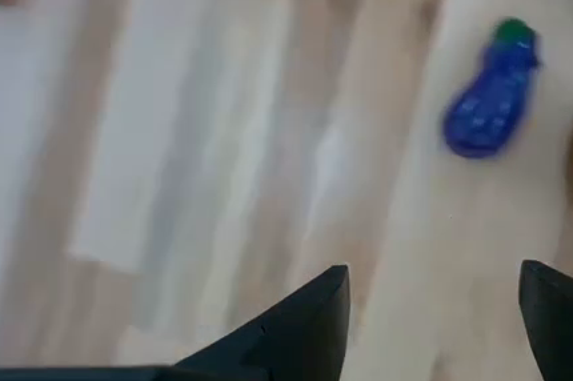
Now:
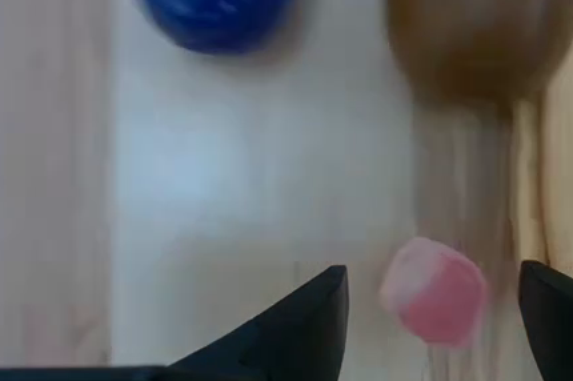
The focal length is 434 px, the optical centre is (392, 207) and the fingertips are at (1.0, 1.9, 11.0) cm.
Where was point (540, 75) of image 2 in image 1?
out of view
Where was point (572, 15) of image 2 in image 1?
out of view
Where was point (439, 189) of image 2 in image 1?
[571, 257]
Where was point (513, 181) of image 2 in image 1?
out of view
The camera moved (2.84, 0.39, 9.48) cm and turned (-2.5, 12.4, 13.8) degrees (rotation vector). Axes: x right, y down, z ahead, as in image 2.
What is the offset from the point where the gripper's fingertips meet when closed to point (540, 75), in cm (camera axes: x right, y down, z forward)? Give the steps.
In image 1: out of view, so can't triangulate
Depth ≈ 10.3 cm
Right of the camera = (x - centre x) × depth / focal length = (540 - 392) × 10.3 / 434 = 3.5 cm
Down from the camera = (y - centre y) × depth / focal length = (75 - 207) × 10.3 / 434 = -3.1 cm
Offset = (right, down, depth) - fingertips = (3.5, -3.1, 10.3) - (1.0, 1.9, 11.0) = (2.5, -5.0, -0.7) cm
Between the fingers? no
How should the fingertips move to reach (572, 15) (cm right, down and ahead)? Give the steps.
In image 1: out of view, so can't triangulate
Depth ≈ 10.0 cm
Right of the camera = (x - centre x) × depth / focal length = (572 - 392) × 10.0 / 434 = 4.1 cm
Down from the camera = (y - centre y) × depth / focal length = (15 - 207) × 10.0 / 434 = -4.4 cm
Offset = (right, down, depth) - fingertips = (4.1, -4.4, 10.0) - (1.0, 1.9, 11.0) = (3.1, -6.3, -1.0) cm
Between the fingers? no
